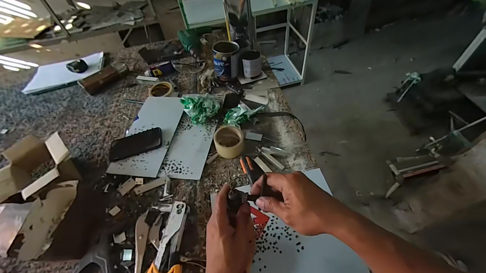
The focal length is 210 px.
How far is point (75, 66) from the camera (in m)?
0.978
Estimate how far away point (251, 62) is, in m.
0.769
